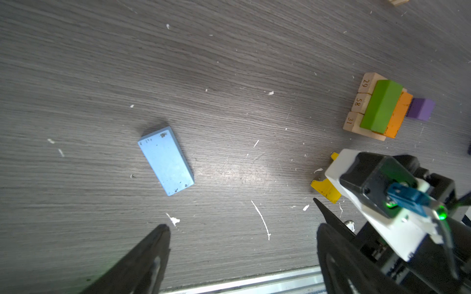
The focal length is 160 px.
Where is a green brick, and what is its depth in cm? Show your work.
Position in the image: (386, 93)
Opposite edges: (369, 101), (393, 110)
Size in pixels = √((393 − 369)² + (110 − 101)²) = 26 px
Actual size ≈ 3.2 cm
Depth = focal length × actual size / size in pixels = 160 × 3.2 / 26 = 19.7 cm
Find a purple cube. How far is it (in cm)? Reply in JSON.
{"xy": [422, 105], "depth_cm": 25.7}
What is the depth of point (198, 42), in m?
0.15
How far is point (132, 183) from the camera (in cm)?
16.8
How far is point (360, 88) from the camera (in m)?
0.23
